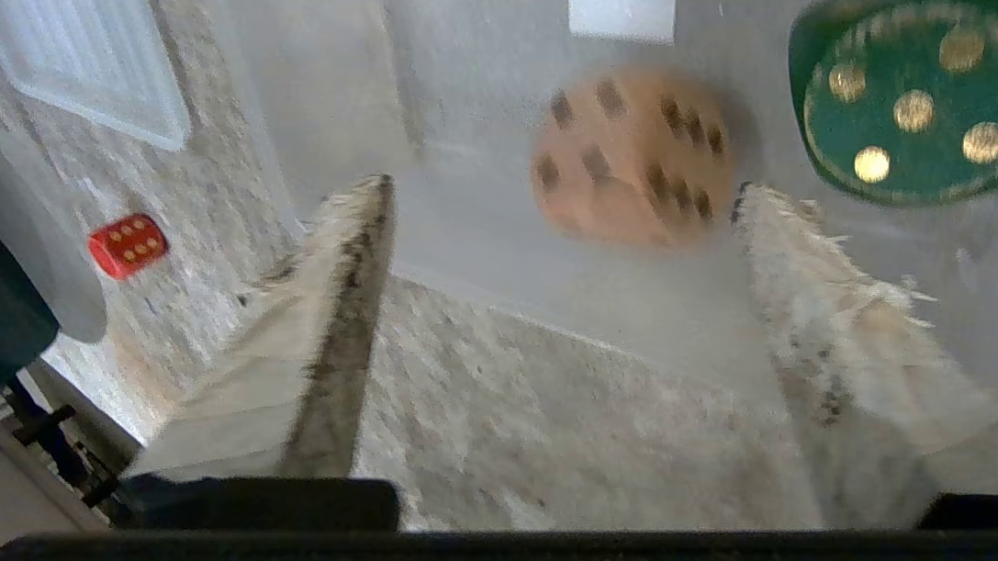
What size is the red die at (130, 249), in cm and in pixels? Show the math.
Physical span ≈ 5.1 cm
Edge pixels: (114, 222), (141, 268)
Span in pixels = √((141 − 114)² + (268 − 222)²) = 53 px
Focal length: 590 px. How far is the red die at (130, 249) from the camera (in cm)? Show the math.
Depth = focal length × physical span ÷ span in pixels = 590 × 5.1 ÷ 53 = 56.8 cm
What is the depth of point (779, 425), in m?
0.263
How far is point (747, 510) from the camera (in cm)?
30.1
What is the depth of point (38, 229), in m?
0.869
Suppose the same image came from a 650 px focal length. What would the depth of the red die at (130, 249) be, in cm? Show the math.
Depth = focal length × physical span ÷ span in pixels = 650 × 5.1 ÷ 53 = 62.5 cm
